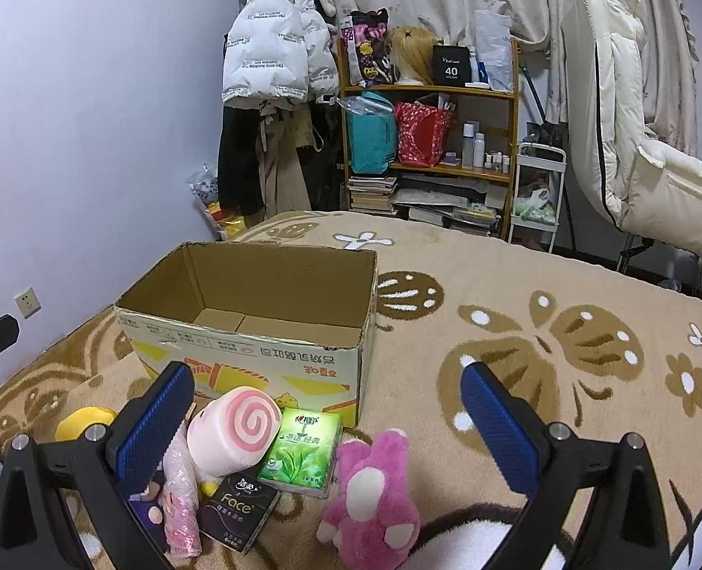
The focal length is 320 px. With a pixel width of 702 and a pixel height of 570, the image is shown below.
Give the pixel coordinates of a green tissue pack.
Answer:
(306,448)

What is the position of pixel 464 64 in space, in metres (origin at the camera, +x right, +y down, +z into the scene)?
(0.440, -0.808, 0.908)

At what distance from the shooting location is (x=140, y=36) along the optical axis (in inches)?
29.44

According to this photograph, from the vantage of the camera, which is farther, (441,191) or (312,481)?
(441,191)

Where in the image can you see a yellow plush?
(83, 420)

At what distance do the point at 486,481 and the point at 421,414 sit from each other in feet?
0.32

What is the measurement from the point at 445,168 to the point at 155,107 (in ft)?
3.97

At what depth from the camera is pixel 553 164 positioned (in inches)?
35.60

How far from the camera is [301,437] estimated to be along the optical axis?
0.24 metres

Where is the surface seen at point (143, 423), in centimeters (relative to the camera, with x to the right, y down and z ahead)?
(-5.4, 3.8, 6.5)

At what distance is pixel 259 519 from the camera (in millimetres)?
181

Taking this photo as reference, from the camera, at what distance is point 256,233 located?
701 millimetres

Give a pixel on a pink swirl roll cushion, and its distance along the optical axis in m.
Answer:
(234, 430), 0.204 m

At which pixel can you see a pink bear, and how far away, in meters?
(373, 502), 0.181 meters

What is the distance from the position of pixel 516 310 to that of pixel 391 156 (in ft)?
3.13

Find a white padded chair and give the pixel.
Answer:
(637, 159)

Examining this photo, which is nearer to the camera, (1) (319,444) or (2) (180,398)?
(2) (180,398)

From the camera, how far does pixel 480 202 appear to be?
1217mm

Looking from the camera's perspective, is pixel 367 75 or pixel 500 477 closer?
pixel 500 477

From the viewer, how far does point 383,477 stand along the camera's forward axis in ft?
0.64

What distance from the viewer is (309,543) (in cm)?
18.2

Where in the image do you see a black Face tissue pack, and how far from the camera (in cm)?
(240, 509), 18.6 cm

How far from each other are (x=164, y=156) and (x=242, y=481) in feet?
4.30
